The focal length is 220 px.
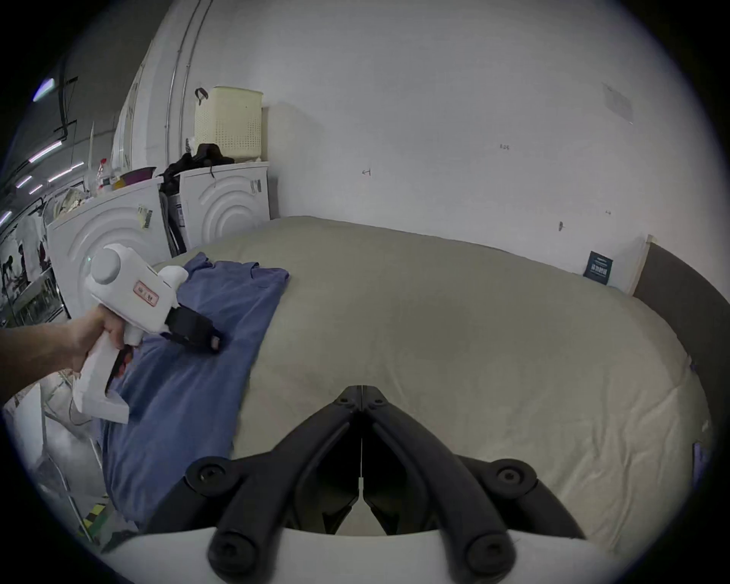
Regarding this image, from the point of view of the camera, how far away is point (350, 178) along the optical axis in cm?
103.8

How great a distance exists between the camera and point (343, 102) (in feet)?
2.770

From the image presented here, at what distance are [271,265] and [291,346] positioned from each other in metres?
0.327

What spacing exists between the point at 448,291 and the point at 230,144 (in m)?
1.298

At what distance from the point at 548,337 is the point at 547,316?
0.297 ft

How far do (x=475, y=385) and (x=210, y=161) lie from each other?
4.054 feet

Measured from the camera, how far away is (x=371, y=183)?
39.62 inches

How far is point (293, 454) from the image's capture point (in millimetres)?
53

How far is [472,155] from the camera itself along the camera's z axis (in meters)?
0.754

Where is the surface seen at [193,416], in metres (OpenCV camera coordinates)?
(-0.206, 0.149, 0.176)

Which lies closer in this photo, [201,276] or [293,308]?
[293,308]

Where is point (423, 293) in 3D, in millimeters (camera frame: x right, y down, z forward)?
(123, 2, 448)

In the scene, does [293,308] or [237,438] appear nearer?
[237,438]

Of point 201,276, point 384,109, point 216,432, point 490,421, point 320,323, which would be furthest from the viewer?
point 384,109

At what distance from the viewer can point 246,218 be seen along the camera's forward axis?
3.429ft

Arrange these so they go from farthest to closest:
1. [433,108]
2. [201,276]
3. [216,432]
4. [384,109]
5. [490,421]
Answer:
1. [384,109]
2. [433,108]
3. [201,276]
4. [490,421]
5. [216,432]

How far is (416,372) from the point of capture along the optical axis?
0.872ft

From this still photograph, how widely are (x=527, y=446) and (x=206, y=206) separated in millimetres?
1268

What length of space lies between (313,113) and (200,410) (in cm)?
137.2

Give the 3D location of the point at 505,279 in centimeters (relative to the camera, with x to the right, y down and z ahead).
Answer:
(41.3, -3.8, 55.1)

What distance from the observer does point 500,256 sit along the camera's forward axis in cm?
76.5

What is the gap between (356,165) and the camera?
3.256ft
